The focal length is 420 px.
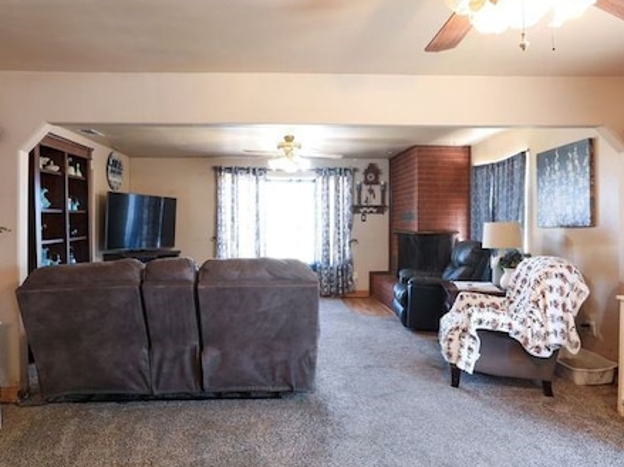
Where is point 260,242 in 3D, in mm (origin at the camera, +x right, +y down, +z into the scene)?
(-816, 128, 6745)

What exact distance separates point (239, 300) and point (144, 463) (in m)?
0.99

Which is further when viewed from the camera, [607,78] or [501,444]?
[607,78]

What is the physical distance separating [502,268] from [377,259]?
2.87 m

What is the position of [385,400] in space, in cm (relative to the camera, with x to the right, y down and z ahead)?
(50, 113, 290)

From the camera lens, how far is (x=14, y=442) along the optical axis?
239 centimetres

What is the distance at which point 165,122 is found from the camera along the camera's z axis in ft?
9.71

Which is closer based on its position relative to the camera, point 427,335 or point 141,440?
point 141,440

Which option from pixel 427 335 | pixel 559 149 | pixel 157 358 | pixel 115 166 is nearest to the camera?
pixel 157 358

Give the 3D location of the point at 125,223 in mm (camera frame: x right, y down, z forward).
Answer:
(-2398, -134, 5448)

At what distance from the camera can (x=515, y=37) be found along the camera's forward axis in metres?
2.28

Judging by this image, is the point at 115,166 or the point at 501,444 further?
the point at 115,166

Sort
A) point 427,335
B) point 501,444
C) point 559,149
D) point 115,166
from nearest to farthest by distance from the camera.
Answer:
point 501,444, point 559,149, point 427,335, point 115,166

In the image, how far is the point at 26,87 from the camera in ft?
9.34

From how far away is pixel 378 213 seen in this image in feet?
22.6

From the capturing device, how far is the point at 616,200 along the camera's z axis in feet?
10.4

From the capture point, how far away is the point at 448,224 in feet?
19.1

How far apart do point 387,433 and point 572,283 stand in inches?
63.7

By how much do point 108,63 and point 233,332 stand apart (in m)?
1.94

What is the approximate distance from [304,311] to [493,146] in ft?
12.0

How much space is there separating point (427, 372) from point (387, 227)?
3.71 meters

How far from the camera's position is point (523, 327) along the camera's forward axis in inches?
115

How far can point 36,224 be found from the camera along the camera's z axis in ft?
12.6
